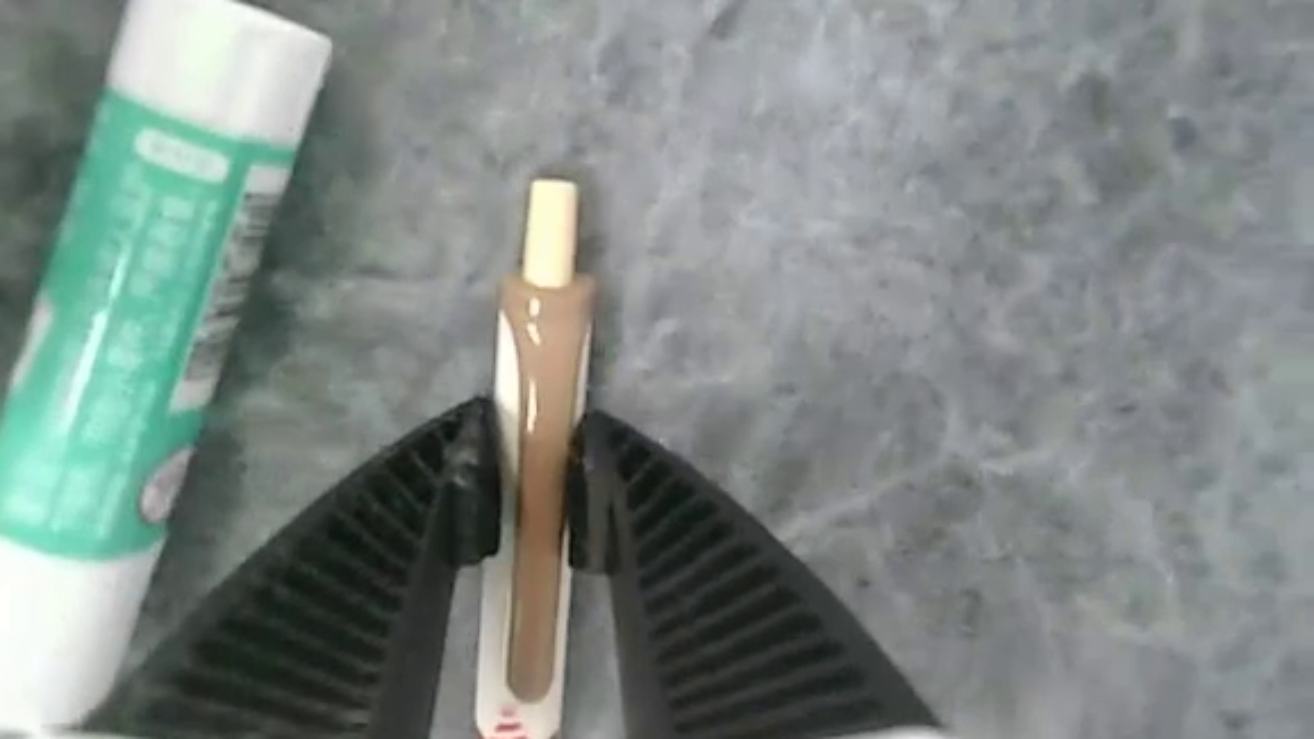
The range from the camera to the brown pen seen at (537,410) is 11.5 cm.
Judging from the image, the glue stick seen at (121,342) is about 8.1 cm long.
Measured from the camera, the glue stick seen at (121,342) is 10.3 cm away.
